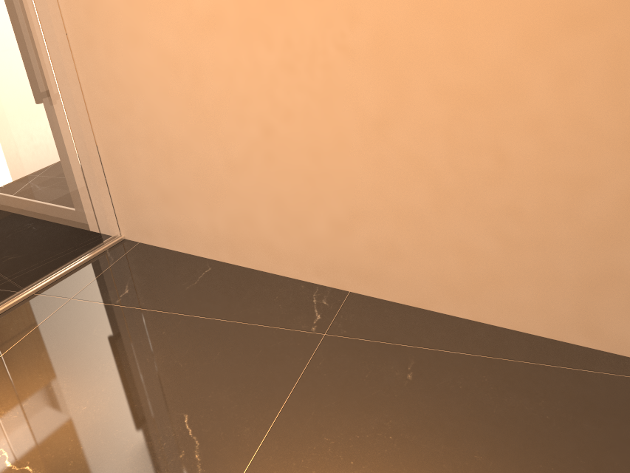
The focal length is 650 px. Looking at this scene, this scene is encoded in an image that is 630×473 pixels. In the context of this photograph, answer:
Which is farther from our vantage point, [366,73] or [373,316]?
[373,316]

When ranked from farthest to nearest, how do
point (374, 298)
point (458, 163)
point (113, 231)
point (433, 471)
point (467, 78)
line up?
point (113, 231), point (374, 298), point (458, 163), point (467, 78), point (433, 471)

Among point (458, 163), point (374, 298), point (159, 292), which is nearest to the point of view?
point (458, 163)

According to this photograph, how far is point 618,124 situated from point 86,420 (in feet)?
6.97

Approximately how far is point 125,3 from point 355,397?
78.8 inches

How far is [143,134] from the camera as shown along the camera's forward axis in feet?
10.8

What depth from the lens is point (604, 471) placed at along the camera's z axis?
78.0 inches

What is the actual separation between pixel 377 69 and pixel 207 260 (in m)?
1.48

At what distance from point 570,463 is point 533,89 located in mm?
1206

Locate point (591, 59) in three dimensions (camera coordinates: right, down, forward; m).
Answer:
(0.87, -0.56, 2.04)

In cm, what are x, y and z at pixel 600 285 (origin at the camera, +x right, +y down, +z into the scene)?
(104, 18, 236)

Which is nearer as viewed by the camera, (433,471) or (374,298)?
(433,471)

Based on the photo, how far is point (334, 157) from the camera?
2.73 m

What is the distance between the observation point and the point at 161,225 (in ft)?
11.6

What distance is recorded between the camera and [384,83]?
8.06 feet

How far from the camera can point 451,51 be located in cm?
227

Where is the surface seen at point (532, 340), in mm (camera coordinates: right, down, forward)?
(862, 410, 2573)

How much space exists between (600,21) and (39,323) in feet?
8.63

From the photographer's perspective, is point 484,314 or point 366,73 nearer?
point 366,73

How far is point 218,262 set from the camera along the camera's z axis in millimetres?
3408

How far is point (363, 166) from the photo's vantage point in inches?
105

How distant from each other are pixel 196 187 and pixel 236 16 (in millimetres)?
915

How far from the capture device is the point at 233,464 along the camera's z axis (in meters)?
2.17
